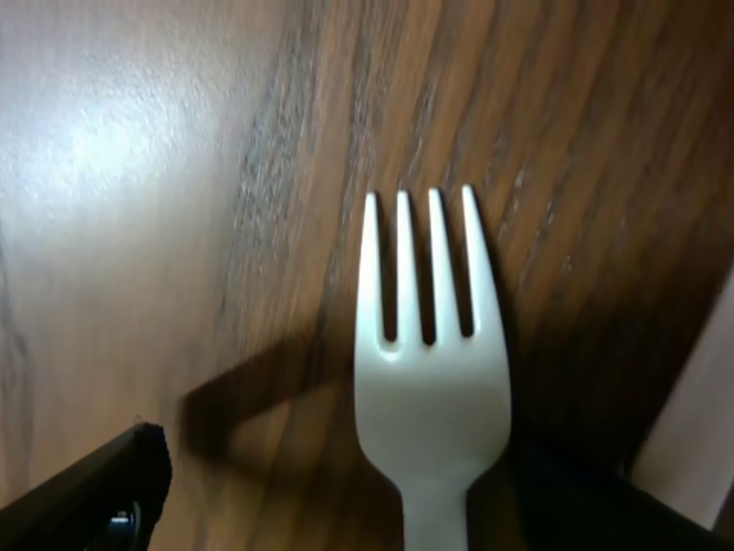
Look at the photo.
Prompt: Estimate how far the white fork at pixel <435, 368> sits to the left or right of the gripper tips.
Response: 1.8 cm to the right.

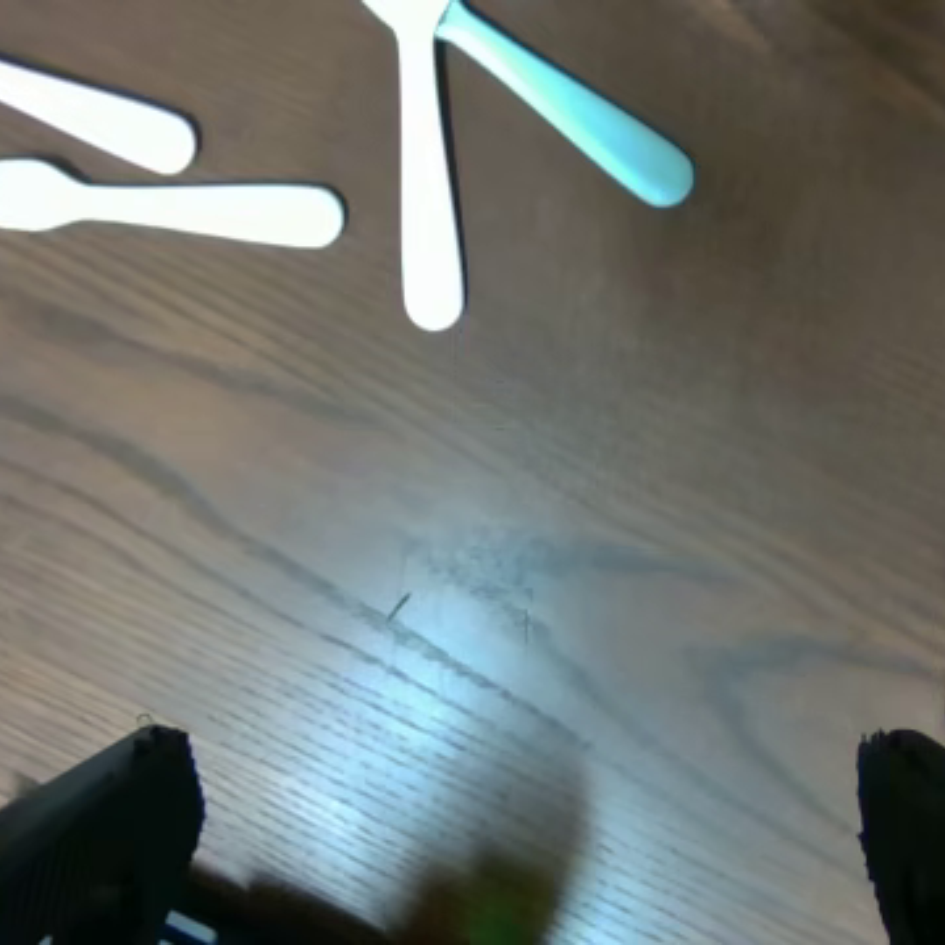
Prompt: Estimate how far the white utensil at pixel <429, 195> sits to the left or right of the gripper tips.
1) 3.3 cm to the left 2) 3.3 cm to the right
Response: 1) 3.3 cm to the left

